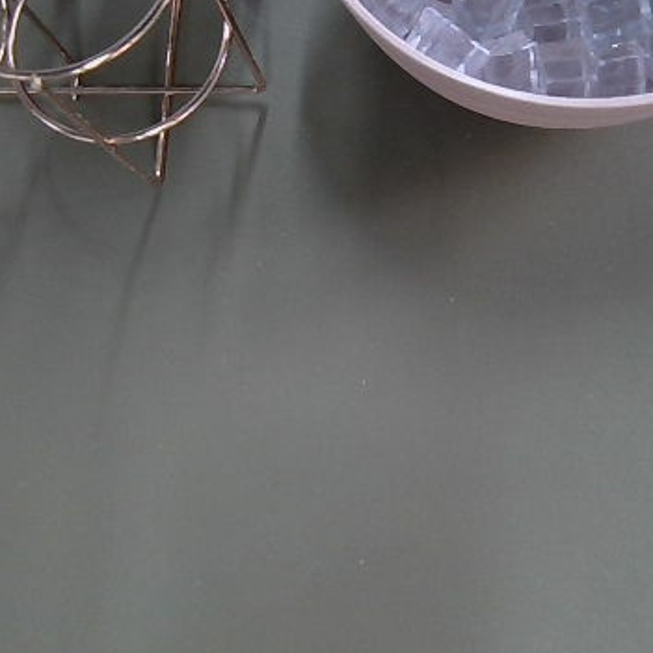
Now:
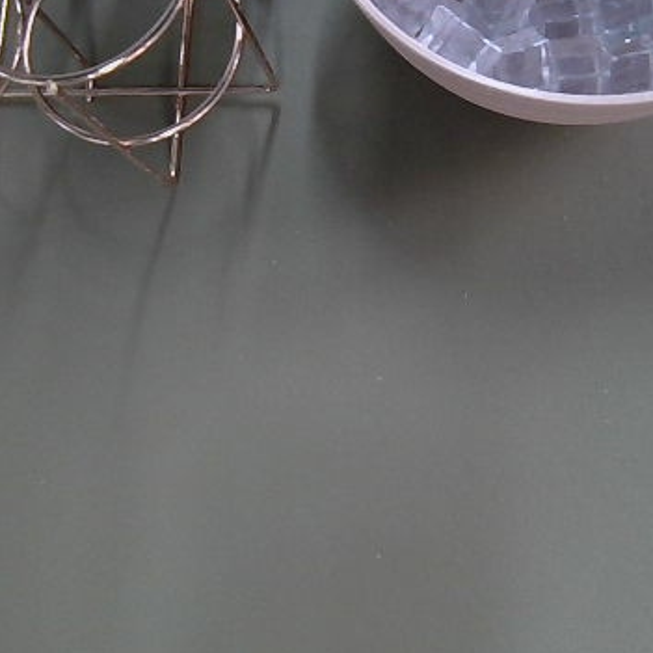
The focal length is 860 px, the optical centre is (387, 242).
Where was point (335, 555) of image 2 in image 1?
[318, 558]
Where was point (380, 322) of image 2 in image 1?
[365, 325]
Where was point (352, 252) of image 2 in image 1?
[338, 253]
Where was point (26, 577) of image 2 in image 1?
[4, 580]
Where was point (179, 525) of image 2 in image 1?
[160, 528]
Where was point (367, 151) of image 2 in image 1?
[354, 153]
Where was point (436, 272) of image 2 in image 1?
[422, 275]
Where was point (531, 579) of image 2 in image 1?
[514, 584]
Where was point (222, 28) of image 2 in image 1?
[209, 28]
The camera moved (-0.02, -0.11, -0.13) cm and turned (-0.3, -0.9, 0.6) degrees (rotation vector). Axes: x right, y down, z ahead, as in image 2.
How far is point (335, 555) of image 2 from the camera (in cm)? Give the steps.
Same point in image 1: (318, 558)
Lens distortion: small
Corrected for the turn = (318, 558) rotated by (0.3, 0.9, -0.6) degrees = (335, 553)
Parallax in y = 553 - 555 = -2 px, too small to triangulate
Depth by eye ~ 34.5 cm
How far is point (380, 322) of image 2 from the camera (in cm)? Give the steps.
Same point in image 1: (365, 325)
Lens distortion: small
Corrected for the turn = (365, 325) rotated by (0.3, 0.9, -0.6) degrees = (379, 321)
Parallax in x = 379 - 380 = -1 px, too small to triangulate
Depth by eye ~ 36.2 cm
